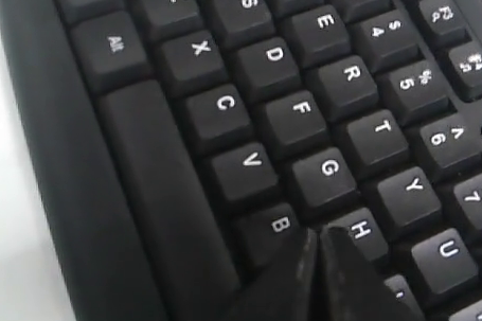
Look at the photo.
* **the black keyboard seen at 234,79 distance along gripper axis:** 1.8 in
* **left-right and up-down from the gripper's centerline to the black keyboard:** 0.9 in to the left, 1.6 in up
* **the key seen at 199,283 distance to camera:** 5.0 in
